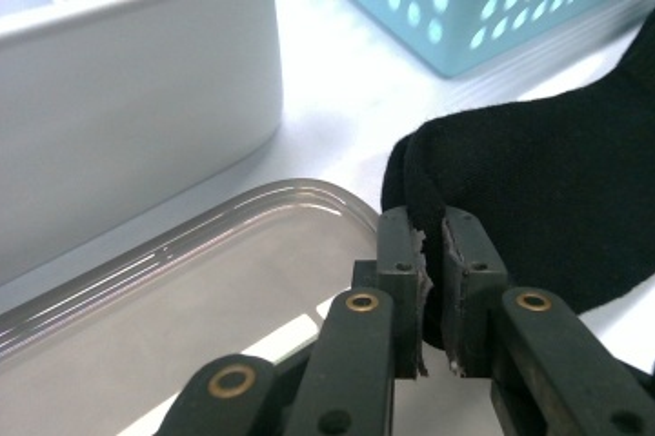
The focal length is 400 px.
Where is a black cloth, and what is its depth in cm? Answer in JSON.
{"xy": [601, 171], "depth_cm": 15.4}
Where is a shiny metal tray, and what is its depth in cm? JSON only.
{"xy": [106, 344], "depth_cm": 12.1}
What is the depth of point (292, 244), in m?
0.144
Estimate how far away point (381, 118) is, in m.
0.181
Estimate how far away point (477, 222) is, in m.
0.094
